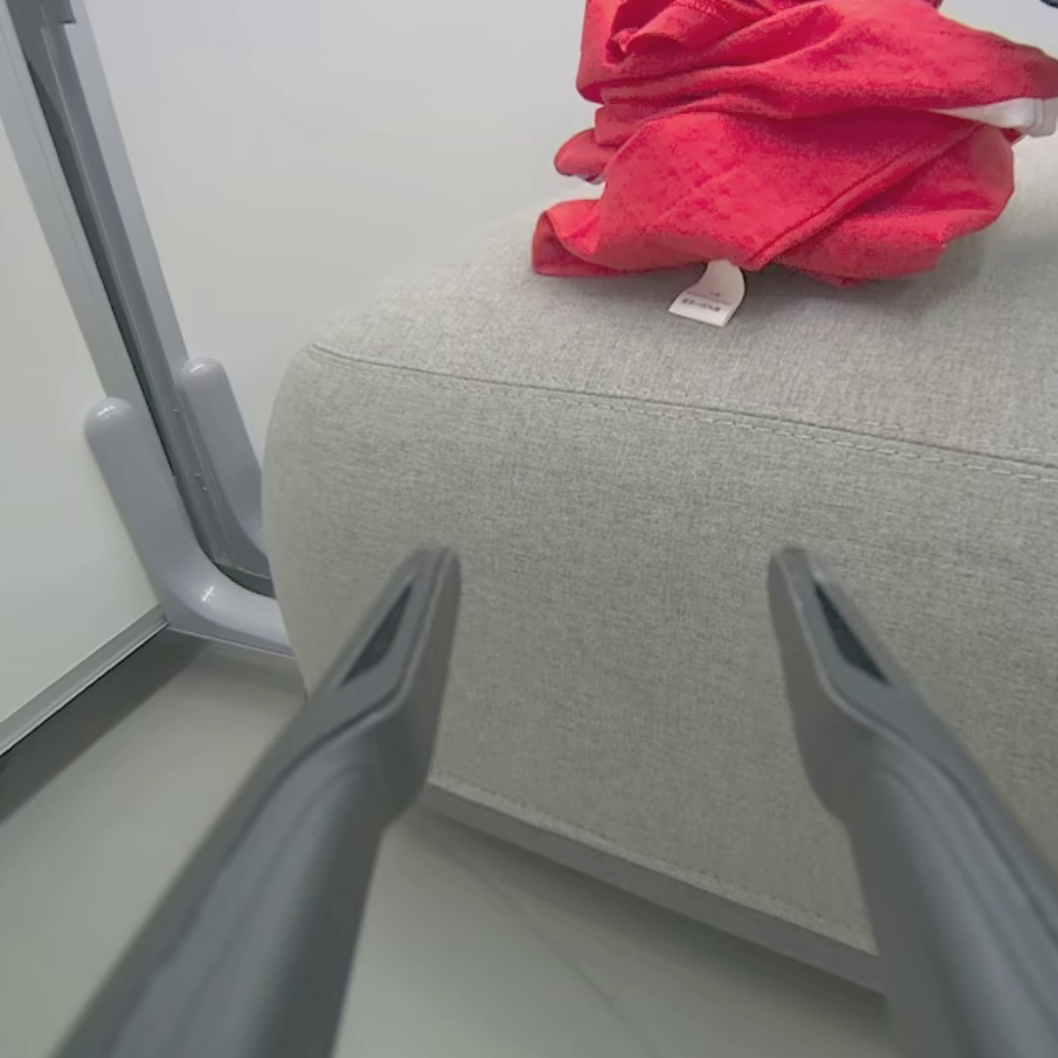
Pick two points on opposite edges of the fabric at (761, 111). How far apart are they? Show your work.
Physical size ≈ 18.0 cm
Edges: (602, 107), (1054, 120)
Size in the image = √((1054 - 602)² + (120 - 107)²) = 452 px
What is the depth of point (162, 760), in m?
0.605
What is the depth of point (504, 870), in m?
0.516
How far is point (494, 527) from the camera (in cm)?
32.2
